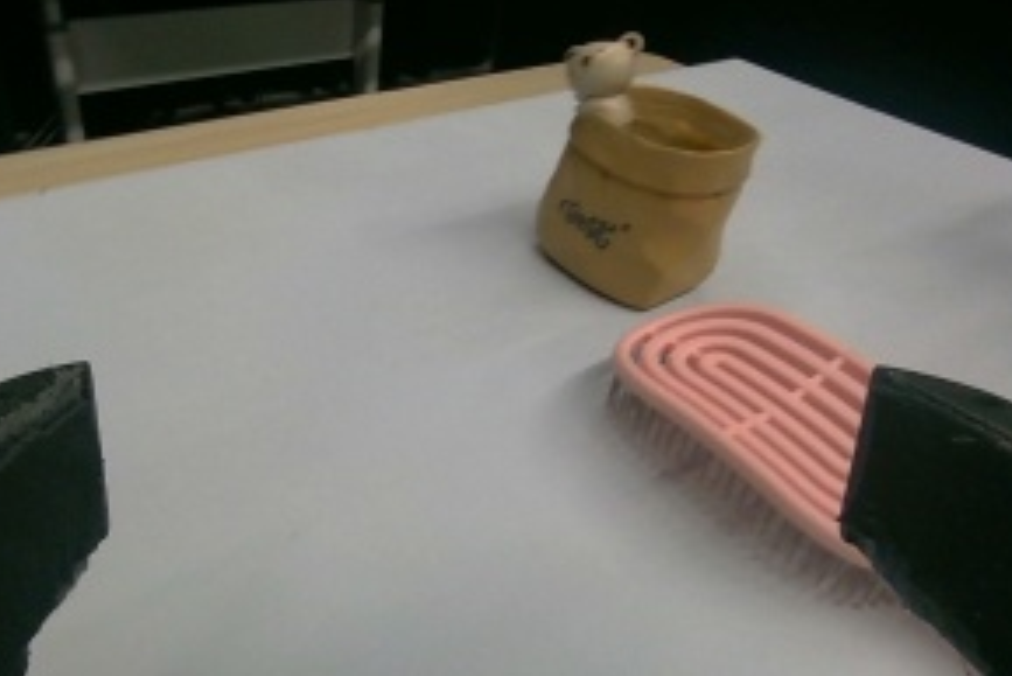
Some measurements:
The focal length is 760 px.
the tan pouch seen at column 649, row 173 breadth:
7.6 centimetres.
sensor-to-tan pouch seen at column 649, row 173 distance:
30.7 centimetres.
